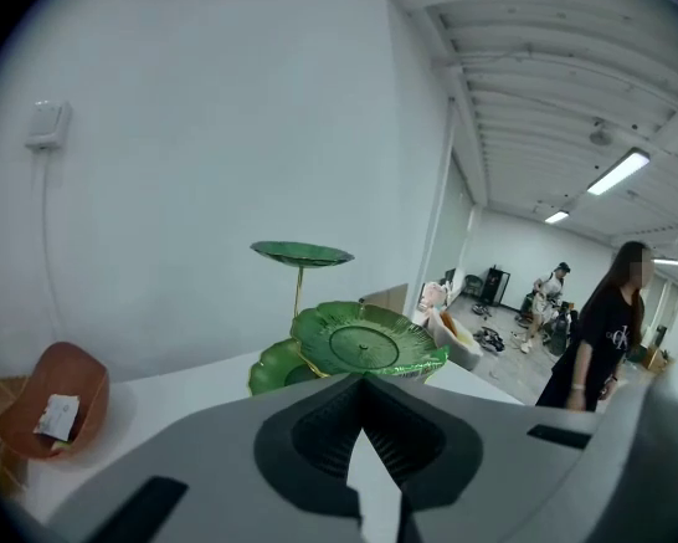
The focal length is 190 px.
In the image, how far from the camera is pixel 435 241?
220.6 cm

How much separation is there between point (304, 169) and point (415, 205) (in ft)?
2.888

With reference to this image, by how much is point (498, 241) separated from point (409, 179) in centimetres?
468.1

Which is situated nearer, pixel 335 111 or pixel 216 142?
pixel 216 142

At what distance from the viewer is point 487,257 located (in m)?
4.099

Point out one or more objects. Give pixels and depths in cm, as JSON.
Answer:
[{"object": "stand", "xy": [365, 339], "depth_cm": 27.3}]

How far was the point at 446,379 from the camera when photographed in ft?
1.254

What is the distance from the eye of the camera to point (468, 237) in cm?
397.3

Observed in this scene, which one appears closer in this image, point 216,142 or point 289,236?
point 216,142

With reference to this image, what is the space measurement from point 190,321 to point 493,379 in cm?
273.3

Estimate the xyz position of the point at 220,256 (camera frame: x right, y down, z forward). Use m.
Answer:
(-0.306, -0.041, 0.449)

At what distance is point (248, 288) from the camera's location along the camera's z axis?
0.528 metres

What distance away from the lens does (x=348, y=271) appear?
0.839 metres

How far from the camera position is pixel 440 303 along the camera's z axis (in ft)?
8.507

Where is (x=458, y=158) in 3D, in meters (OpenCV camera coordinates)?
(1.652, -1.649, 2.128)

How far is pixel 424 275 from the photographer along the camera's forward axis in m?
1.562

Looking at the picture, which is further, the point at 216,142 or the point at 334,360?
the point at 216,142

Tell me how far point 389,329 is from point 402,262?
1.025 m
